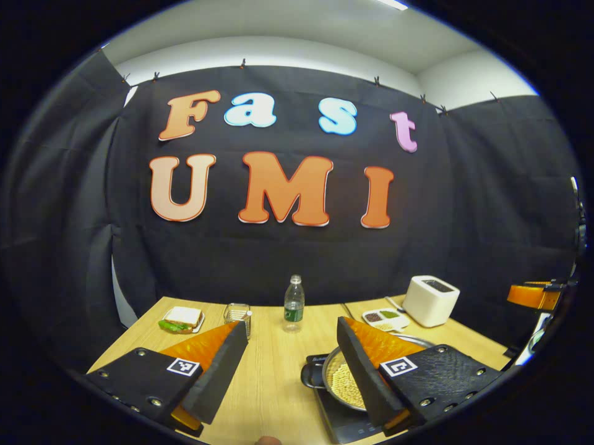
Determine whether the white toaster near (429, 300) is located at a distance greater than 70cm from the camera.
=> no
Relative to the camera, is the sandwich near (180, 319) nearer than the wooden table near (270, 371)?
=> no
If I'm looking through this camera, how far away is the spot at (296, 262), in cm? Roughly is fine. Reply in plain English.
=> Along the camera's viewing axis, the spot at (296, 262) is 74cm out.
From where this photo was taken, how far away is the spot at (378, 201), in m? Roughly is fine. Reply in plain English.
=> The spot at (378, 201) sits 0.77m from the camera.
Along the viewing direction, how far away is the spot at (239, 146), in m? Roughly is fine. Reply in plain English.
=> The spot at (239, 146) sits 0.64m from the camera.
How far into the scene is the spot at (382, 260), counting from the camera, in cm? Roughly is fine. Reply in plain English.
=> Looking through the camera, the spot at (382, 260) is about 81cm away.
